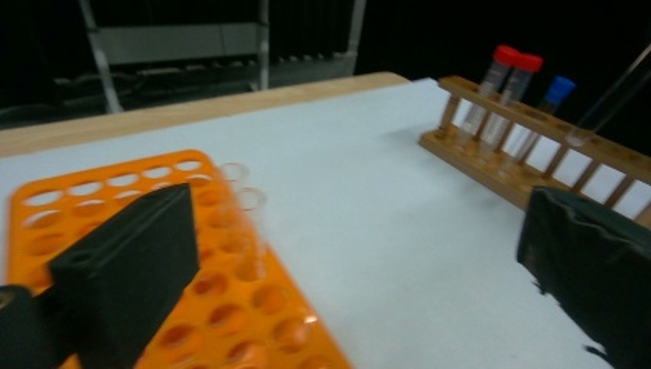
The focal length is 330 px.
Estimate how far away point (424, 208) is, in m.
0.325
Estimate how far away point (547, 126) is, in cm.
30.3
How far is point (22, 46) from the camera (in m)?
1.232
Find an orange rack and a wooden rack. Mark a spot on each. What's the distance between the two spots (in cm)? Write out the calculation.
Orange rack: pixel (243, 323), depth ≈ 16.3 cm
Wooden rack: pixel (608, 154), depth ≈ 27.4 cm
Offset across the image ≈ 29.0 cm
Depth offset = 27.4 - 16.3 = 11.1 cm
Straight-line distance = sqrt(offset across the image^2 + depth offset^2) = sqrt(29.0^2 + 11.1^2) = 31.1 cm
